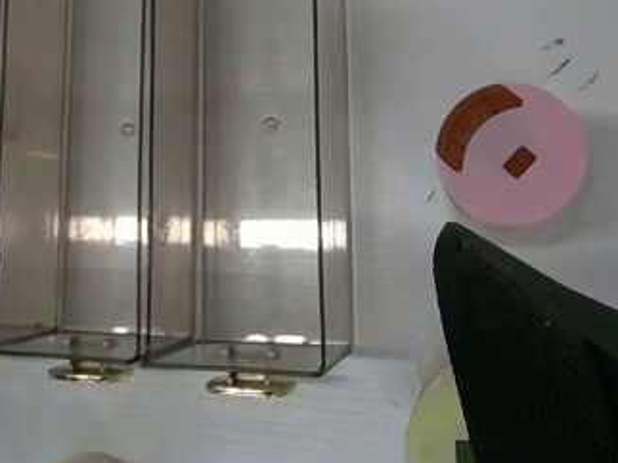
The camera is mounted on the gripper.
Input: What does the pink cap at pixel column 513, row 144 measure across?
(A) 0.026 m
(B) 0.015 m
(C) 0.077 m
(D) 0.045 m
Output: D
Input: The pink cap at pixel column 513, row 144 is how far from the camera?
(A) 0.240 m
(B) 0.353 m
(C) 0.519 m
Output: A
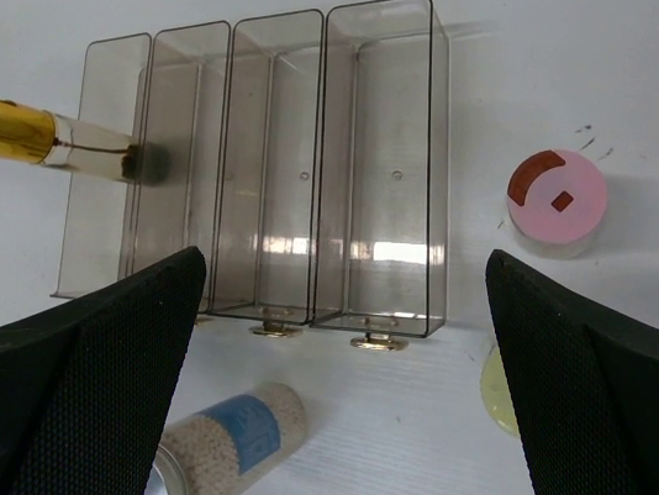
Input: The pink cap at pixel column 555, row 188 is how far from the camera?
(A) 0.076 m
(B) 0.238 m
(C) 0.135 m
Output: B
